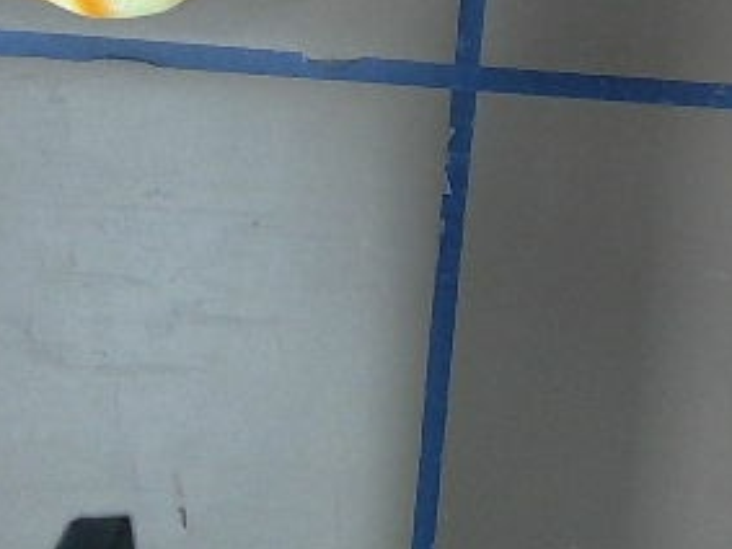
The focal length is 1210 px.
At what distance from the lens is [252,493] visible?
51.1cm

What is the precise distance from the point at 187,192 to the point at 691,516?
0.250 meters

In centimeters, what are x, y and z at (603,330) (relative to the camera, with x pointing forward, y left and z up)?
(48.9, -9.7, -2.3)

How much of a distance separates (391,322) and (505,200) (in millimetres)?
67

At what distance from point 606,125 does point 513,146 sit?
0.121ft

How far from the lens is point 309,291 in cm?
48.7

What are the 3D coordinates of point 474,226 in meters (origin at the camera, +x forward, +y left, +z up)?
(0.478, -0.043, 0.019)

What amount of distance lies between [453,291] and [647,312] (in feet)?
0.260

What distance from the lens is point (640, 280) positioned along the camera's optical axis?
483mm

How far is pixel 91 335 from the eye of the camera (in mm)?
493

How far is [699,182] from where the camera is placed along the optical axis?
0.472 meters

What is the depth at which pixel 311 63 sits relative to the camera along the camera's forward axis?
46.1 centimetres

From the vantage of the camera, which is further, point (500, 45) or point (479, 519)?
point (479, 519)

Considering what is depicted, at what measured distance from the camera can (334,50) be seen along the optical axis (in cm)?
46.0

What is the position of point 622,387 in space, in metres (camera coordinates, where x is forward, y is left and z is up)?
(0.495, -0.105, -0.046)

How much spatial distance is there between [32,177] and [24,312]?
2.18 inches

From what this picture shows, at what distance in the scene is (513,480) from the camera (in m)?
0.507

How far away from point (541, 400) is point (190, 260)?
0.154 meters

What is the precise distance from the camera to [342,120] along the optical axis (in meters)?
0.468

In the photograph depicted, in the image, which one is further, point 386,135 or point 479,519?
point 479,519

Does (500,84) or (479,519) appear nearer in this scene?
(500,84)
